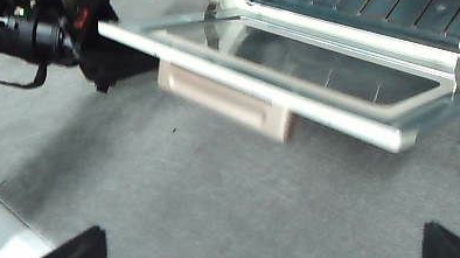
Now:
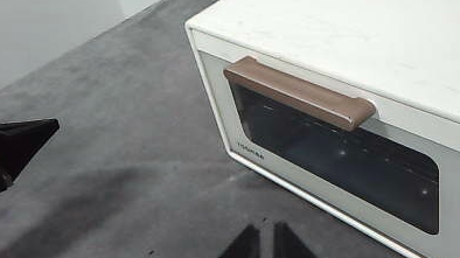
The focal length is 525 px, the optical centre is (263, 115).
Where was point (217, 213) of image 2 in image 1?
hidden
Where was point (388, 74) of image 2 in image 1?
out of view
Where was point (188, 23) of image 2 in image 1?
out of view
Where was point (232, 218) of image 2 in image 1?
hidden
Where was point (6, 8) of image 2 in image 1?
out of view
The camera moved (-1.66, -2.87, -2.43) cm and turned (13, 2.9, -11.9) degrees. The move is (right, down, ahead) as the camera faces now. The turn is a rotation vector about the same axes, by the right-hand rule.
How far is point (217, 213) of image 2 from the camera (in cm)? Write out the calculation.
In image 1: hidden, so can't triangulate
Estimated depth ≈ 57.1 cm
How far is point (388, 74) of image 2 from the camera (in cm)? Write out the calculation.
In image 1: out of view, so can't triangulate
Estimated depth ≈ 37.2 cm
